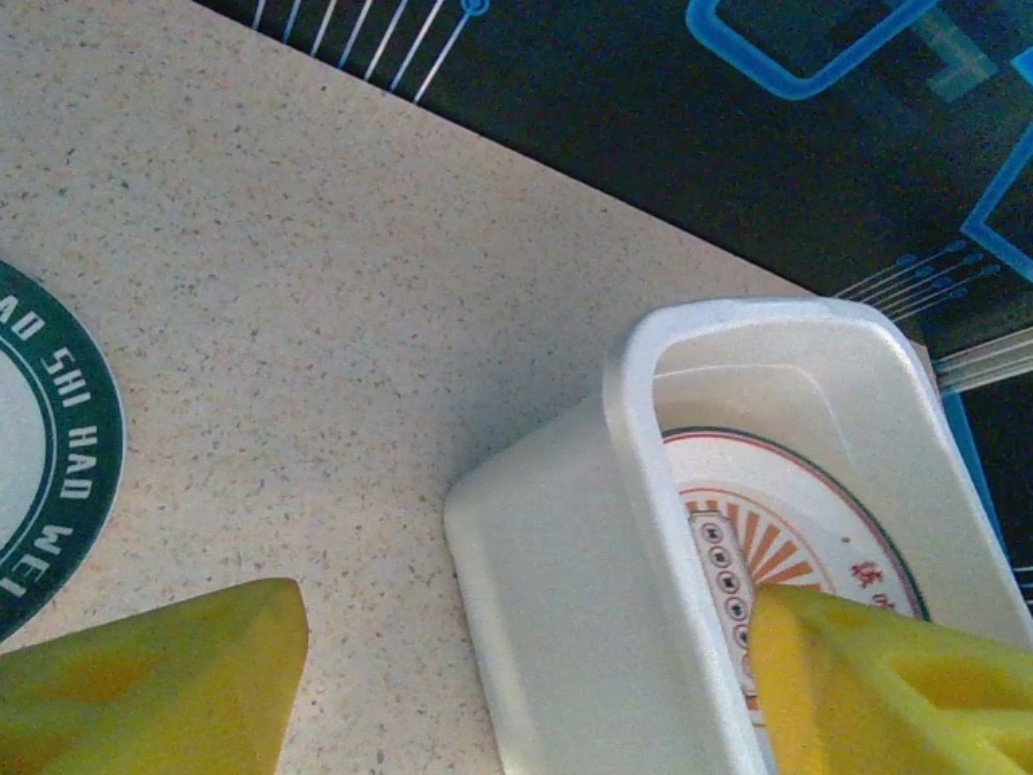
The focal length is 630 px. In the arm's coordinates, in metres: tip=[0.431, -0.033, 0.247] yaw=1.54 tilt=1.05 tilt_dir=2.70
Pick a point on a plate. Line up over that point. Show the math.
Plate: pixel (62, 436)
Going straight down, the gripper lands at: (219, 661)
Gap right in the image ≈ -0.080 m
Gap up in the image ≈ 0.082 m
Image right, in the arm's axes = (cos(yaw), sin(yaw)) = (cos(1.54), sin(1.54)) = (0.031, 1.000)
Image up, in the arm's axes = (-sin(yaw), cos(yaw)) = (-1.000, 0.031)
Move = gap right × image right + gap up × image up = -0.080 × (0.031, 1.000) + 0.082 × (-1.000, 0.031) = (-0.084, -0.077) m
Goal = tip + move = (0.431, -0.033) + (-0.084, -0.077) = (0.347, -0.110) m
Length of the move = √((-0.084)² + (-0.077)²) = 0.114 m
Lined up before moving (within 0.02 m)? 0.114 ≥ 0.02, so no
